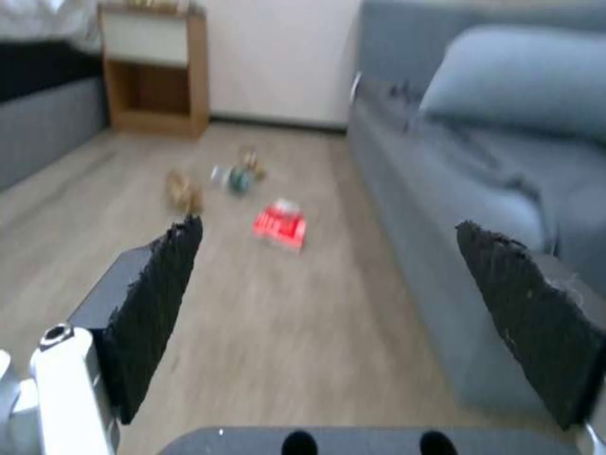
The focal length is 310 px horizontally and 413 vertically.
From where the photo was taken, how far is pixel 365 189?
1.272 meters

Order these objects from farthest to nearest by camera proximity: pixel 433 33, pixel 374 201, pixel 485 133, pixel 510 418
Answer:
pixel 433 33 > pixel 374 201 > pixel 485 133 > pixel 510 418

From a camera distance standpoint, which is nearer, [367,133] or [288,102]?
[367,133]

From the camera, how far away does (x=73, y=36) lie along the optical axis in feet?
3.997

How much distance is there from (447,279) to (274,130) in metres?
1.395

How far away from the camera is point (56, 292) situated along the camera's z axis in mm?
670

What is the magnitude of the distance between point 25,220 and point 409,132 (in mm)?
1063

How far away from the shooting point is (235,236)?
919mm

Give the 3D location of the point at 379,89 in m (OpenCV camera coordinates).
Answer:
(0.278, -0.383, 1.131)

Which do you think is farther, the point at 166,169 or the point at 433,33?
the point at 433,33

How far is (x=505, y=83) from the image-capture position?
73.6 centimetres

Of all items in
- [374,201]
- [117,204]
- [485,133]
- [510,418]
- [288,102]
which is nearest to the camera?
[510,418]

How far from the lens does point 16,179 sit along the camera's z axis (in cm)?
100.0

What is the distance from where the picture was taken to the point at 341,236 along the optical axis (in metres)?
0.980

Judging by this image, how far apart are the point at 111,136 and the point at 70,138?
20.3 centimetres

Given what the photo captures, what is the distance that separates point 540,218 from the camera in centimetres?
41.7

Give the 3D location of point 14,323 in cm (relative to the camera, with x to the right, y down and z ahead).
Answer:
(-56.5, 14.0, 59.6)

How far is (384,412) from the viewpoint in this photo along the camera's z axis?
0.539 metres

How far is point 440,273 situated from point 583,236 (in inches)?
9.33

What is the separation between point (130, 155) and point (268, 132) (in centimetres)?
73.2

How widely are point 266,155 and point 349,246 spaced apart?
0.676m

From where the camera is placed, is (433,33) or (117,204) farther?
(433,33)

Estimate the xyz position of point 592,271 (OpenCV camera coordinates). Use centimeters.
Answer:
(37.3, 4.2, 39.7)
